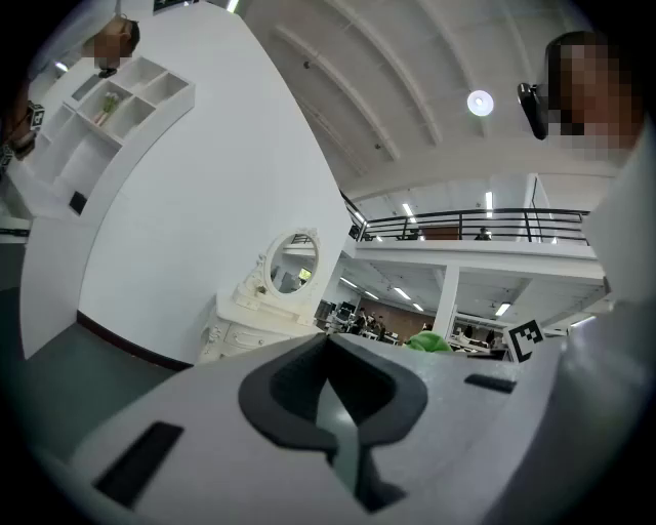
Operator: Measured from the camera, is point <361, 204> farther than point <422, 252>? Reply YES or NO.
Robot: YES
Operator: Which of point <337, 171> or point <253, 131> is the shorter distance from the camera?
Robot: point <253, 131>
Operator: Point <409, 133> is how far from the camera? I need it in centimeters.
Robot: 374
Operator: If I'm looking through this camera, how far away is point <294, 314>? I need it in centimeters.
Robot: 137
Operator: Tell me how far it is between point <409, 133> and point <337, 171>. I need it in centimeters.
Robot: 283
Operator: Distance of point <280, 174> from the lens? I need it in centimeters.
Robot: 125
